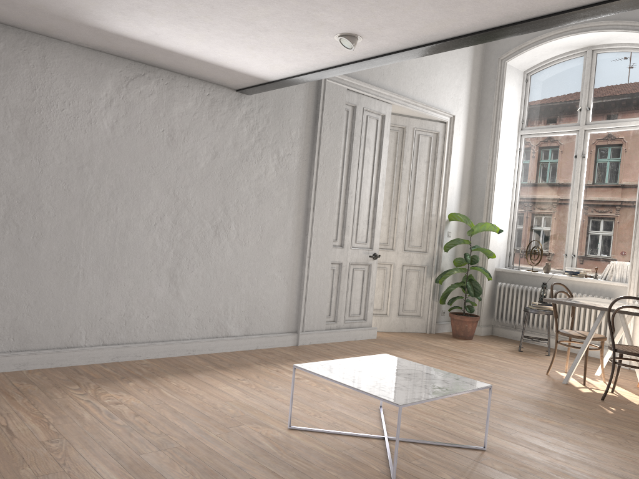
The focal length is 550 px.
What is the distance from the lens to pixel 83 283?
4.36m

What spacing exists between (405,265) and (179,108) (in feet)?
12.1

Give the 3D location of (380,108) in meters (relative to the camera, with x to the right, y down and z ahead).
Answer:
(0.71, -1.59, 6.49)

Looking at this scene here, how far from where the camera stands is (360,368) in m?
3.41

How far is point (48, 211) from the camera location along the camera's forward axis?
4.15m

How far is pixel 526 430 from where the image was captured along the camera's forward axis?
12.3 feet

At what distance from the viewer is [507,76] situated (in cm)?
754

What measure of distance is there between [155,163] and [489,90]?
198 inches

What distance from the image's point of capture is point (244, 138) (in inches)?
207

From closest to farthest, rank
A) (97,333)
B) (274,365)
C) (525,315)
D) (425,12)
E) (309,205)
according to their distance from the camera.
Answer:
(425,12)
(97,333)
(274,365)
(309,205)
(525,315)

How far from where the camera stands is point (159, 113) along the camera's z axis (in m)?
4.67

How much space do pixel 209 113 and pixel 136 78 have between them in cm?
70

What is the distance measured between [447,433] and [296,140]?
10.8 ft

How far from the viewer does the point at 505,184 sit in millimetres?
7707

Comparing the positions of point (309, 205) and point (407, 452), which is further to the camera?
point (309, 205)

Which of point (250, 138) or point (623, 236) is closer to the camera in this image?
point (250, 138)

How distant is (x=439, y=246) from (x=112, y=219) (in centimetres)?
439

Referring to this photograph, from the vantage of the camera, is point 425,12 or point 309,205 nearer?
point 425,12

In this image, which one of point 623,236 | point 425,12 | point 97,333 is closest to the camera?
point 425,12

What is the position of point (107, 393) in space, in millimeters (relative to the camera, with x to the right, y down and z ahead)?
(-1437, 1008, 3742)

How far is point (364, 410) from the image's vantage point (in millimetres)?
3860

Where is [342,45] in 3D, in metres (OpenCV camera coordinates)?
(0.15, -1.28, 3.57)

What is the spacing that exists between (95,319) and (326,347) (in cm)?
242
